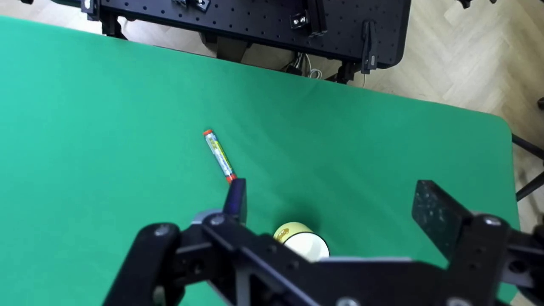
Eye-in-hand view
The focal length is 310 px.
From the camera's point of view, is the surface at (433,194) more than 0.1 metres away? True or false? true
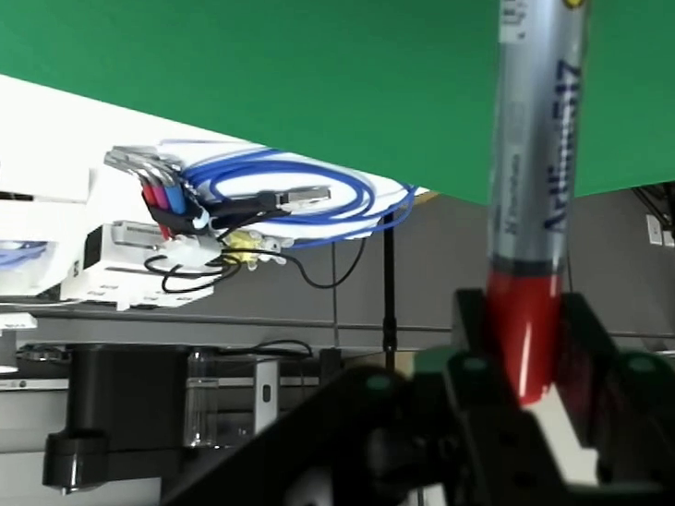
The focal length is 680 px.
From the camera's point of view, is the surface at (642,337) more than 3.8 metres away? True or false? false
